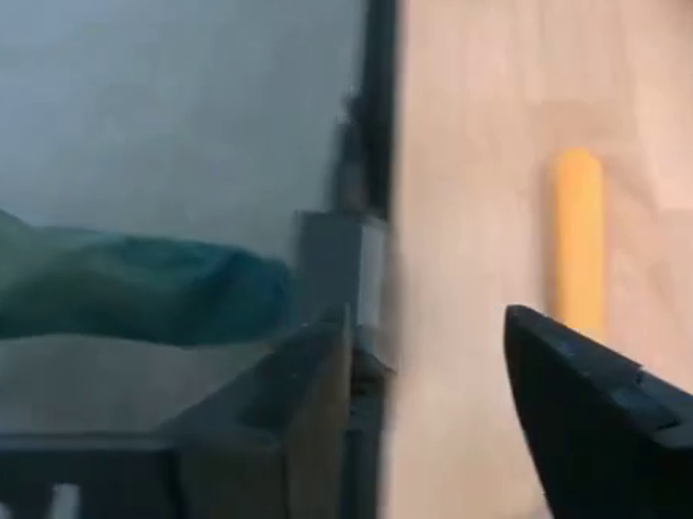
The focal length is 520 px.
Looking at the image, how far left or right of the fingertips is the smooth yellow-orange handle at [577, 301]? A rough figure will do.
Should be 2 in right.

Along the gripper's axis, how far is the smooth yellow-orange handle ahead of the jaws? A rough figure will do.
3 in more.

